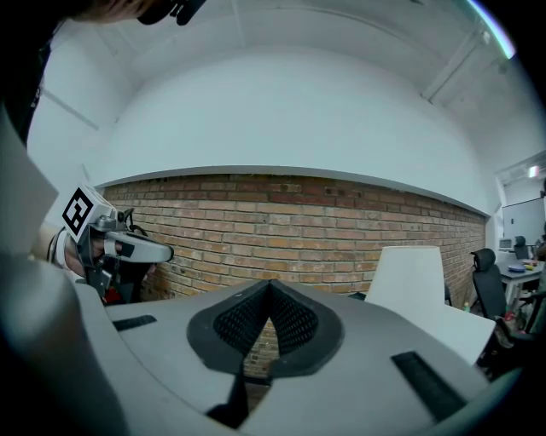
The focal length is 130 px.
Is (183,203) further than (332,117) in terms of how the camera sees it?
Yes

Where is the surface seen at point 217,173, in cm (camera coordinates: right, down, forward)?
(-30.9, -24.6, 67.0)

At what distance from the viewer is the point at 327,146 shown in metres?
0.565

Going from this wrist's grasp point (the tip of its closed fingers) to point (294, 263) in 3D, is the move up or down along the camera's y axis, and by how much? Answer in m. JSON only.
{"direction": "down", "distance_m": 0.187}

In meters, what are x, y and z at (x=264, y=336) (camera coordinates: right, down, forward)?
(-0.049, 0.695, 0.591)

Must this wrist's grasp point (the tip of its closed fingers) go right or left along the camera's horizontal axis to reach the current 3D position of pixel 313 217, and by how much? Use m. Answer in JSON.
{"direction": "right", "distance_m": 0.224}

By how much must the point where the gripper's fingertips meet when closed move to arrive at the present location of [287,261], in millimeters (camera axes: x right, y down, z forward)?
(82, 178, 540)

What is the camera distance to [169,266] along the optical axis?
679 mm

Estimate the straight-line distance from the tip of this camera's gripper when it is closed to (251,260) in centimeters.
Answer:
58.8

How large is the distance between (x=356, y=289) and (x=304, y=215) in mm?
521

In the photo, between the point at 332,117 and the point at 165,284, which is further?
the point at 165,284

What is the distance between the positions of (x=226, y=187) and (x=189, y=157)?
26.6 centimetres

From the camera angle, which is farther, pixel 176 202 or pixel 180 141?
pixel 176 202

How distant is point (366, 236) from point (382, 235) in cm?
12.2

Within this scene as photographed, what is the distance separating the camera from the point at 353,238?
64.1cm

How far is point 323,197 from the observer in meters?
0.681

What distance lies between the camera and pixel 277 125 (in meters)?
0.592

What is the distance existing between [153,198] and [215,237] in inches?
24.01

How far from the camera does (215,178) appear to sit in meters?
0.734

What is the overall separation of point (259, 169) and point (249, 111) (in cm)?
37.3

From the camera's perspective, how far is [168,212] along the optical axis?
0.728 m

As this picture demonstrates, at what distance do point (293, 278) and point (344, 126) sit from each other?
0.873 metres

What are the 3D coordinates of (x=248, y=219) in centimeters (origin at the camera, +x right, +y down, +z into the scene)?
(-12.9, 1.1, 68.9)

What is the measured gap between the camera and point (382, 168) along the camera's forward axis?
536 mm

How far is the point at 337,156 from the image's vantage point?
556 millimetres
